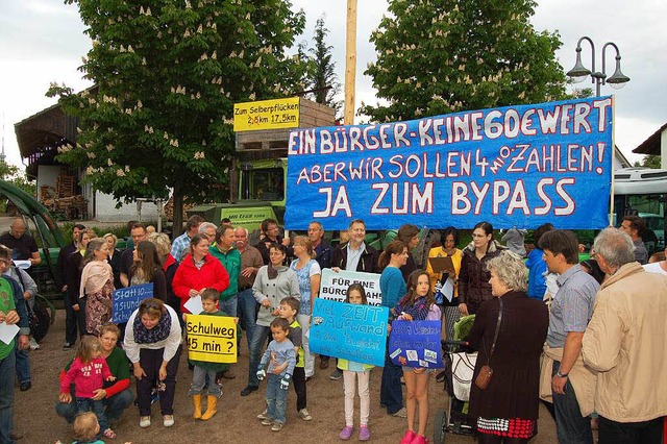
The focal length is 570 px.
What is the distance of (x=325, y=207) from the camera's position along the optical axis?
863cm

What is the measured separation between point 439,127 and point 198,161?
10.1 m

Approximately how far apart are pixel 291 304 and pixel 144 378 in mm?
1633

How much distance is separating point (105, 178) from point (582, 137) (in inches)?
525

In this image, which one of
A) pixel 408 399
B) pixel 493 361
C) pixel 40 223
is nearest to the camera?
pixel 493 361

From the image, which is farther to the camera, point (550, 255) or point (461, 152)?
point (461, 152)

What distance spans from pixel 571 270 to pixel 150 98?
49.9 feet

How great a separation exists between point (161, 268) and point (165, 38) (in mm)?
11549

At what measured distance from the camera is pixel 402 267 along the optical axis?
6477mm

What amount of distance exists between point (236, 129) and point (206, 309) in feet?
20.9

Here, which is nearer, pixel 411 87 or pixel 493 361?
pixel 493 361

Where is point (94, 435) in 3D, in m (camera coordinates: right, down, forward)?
(-1.80, 1.60, 4.32)

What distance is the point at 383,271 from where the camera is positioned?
20.3 feet

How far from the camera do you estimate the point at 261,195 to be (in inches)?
490

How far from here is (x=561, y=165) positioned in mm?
6980

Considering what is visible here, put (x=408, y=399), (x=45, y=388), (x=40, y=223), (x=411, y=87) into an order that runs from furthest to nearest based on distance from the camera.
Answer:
(x=411, y=87) → (x=40, y=223) → (x=45, y=388) → (x=408, y=399)

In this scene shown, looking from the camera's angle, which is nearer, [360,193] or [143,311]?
[143,311]

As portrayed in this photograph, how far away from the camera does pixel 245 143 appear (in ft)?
38.9

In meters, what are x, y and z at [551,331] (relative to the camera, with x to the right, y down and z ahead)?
(1.57, 0.79, 4.12)

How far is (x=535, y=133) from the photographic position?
23.4 feet

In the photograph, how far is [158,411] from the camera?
6188mm

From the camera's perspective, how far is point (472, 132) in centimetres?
754

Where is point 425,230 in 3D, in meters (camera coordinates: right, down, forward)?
(1.69, 0.16, 10.49)
